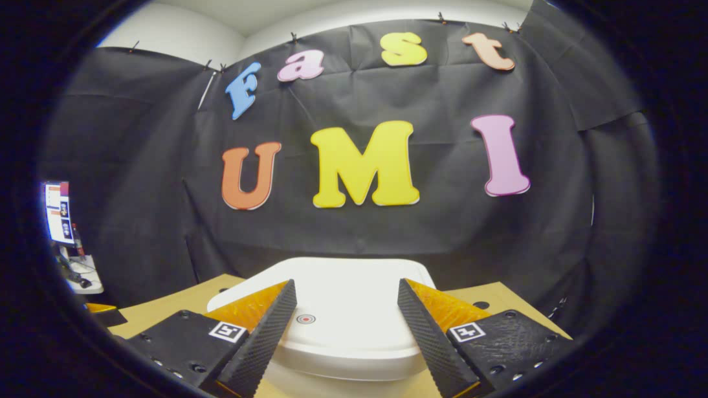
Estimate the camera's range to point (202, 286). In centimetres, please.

I'd estimate 59.4 centimetres.

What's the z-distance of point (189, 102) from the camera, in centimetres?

Around 78.2 centimetres.

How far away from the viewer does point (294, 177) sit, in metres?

0.719 metres, roughly.

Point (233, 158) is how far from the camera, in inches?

I'd estimate 31.1 inches.

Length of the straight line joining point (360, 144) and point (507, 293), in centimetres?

They're about 76.2 centimetres apart.

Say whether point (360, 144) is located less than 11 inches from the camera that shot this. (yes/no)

No.

